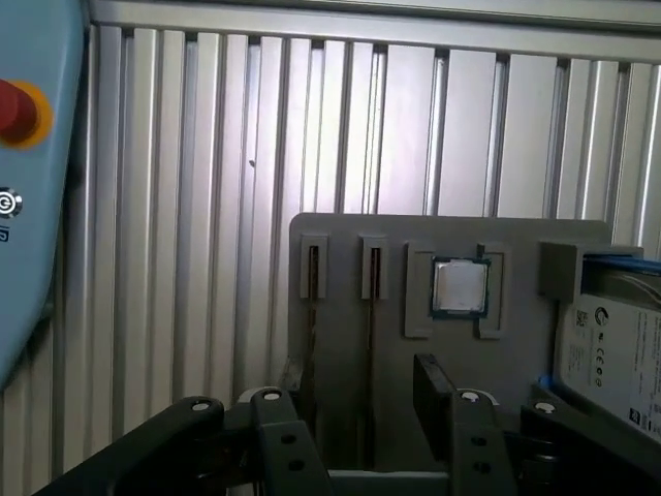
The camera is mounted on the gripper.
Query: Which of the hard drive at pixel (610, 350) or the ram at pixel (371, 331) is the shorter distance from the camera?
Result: The hard drive.
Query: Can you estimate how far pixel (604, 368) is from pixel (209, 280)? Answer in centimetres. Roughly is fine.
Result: ~23 cm.
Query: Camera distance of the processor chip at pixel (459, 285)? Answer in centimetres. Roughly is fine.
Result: ~25 cm.
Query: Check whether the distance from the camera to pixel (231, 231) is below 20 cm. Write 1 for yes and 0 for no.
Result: 0
